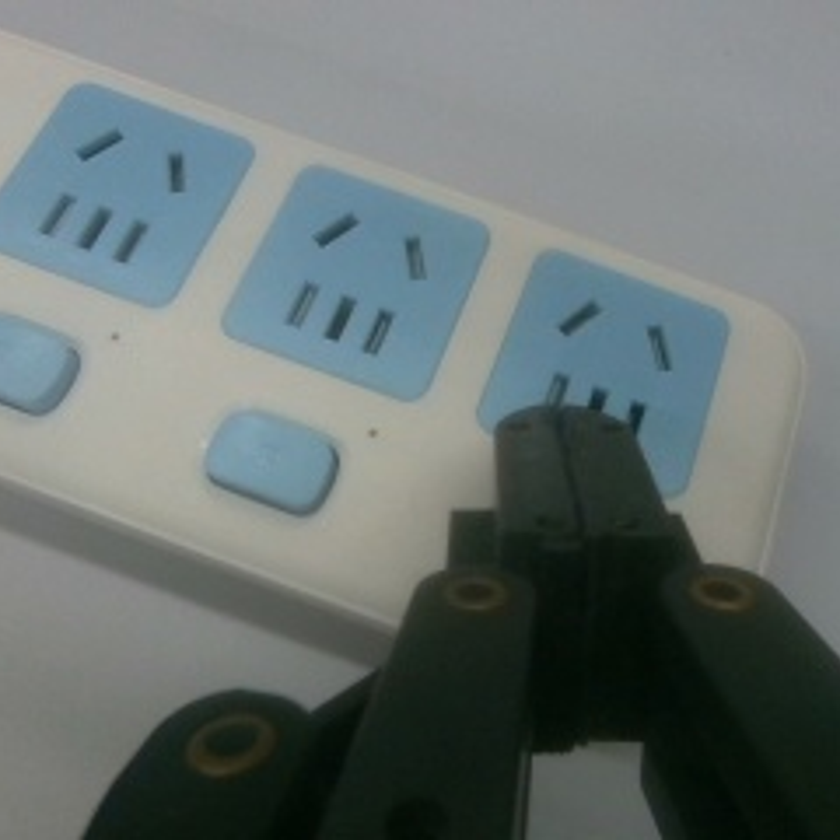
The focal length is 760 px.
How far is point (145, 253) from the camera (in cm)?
11.8
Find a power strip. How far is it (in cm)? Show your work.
Location: (141, 306)
Opposite edges: (195, 554), (342, 154)
Apparent size = √((342 - 195)² + (554 - 154)²) = 426 px
True size ≈ 6.9 cm
Depth = focal length · true size / apparent size = 760 · 6.9 / 426 = 12.3 cm
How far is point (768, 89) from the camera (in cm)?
17.8
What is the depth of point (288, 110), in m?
0.164
